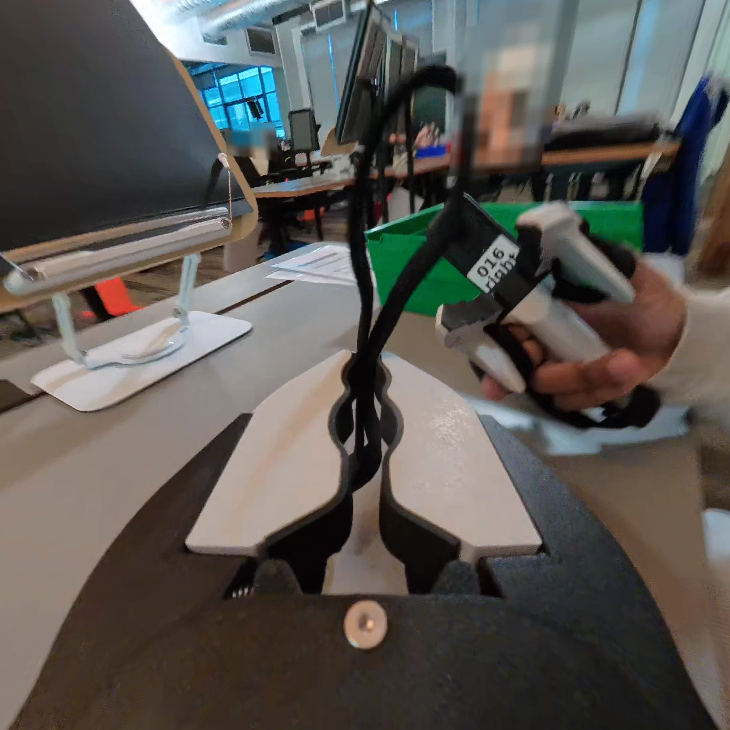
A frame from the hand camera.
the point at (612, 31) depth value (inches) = 193
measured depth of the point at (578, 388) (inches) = 9
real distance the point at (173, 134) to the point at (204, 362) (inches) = 10
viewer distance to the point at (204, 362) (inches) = 17
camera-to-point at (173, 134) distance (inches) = 16
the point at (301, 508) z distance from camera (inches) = 3
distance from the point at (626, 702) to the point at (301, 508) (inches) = 2
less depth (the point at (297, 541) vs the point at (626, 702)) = point at (626, 702)
